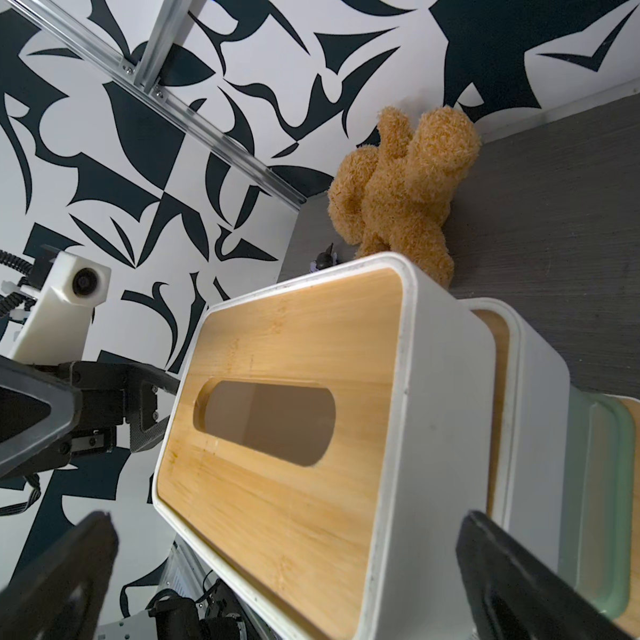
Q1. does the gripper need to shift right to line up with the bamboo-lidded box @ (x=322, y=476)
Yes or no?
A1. yes

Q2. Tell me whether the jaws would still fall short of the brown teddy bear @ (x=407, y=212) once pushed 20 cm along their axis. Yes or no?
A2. yes

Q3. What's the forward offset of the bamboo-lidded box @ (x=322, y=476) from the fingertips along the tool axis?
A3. 2.8 cm from the fingertips.

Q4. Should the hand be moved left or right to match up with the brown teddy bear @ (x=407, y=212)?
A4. Right.

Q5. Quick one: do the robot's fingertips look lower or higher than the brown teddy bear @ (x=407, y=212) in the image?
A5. The robot's fingertips are lower in the image.

